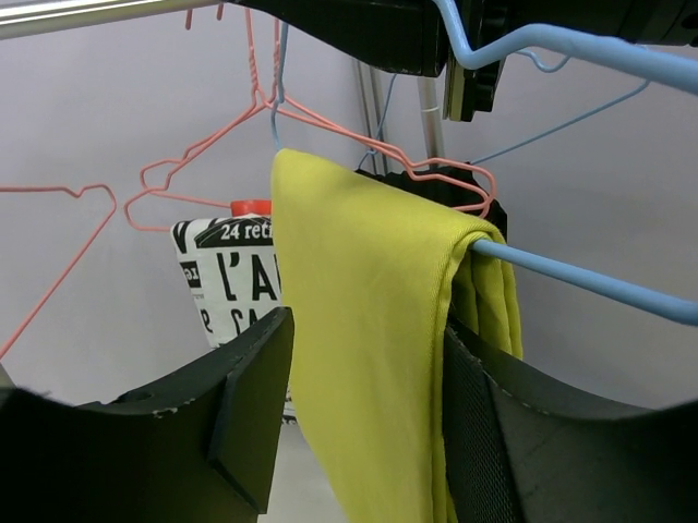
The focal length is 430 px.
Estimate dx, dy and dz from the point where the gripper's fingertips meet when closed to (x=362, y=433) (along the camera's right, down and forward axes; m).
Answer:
(0.002, 0.050, 0.022)

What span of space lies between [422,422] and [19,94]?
576 mm

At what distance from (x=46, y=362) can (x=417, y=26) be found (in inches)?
25.26

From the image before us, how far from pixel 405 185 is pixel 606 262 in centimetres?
28.6

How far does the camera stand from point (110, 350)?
598 millimetres

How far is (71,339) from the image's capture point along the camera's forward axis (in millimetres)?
566

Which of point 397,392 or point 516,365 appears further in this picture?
point 397,392

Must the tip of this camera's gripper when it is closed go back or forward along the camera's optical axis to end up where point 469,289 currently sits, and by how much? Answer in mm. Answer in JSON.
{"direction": "back", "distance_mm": 23}

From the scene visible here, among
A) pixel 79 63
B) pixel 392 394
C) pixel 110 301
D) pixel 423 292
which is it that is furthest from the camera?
pixel 110 301

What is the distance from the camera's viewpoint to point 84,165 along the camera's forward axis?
0.524 metres

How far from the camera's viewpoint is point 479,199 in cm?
45.2

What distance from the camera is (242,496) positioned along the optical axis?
8.9cm

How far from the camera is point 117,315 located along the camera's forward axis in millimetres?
591

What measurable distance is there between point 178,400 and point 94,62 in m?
0.578

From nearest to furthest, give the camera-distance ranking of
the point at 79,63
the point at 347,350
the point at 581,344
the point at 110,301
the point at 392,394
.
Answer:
the point at 392,394 < the point at 347,350 < the point at 79,63 < the point at 110,301 < the point at 581,344

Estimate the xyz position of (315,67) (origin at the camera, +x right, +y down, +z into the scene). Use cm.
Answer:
(-6.2, -31.1, 67.5)

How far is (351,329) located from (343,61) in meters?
0.642

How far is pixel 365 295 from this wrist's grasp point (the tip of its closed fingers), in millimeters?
8

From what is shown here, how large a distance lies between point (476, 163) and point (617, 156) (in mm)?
202

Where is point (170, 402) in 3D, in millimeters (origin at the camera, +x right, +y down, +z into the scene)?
(-30, 23, 68)

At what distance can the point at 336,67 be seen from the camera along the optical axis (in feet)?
2.281

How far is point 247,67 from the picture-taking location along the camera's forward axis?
0.602m

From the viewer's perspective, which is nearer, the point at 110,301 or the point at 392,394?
the point at 392,394

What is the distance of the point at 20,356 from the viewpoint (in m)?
0.537

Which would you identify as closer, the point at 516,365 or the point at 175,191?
the point at 516,365

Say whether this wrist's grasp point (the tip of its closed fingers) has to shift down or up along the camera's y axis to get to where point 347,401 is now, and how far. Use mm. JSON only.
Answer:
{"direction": "down", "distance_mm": 41}

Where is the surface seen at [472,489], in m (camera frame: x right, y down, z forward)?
(0.025, 0.047, 0.088)
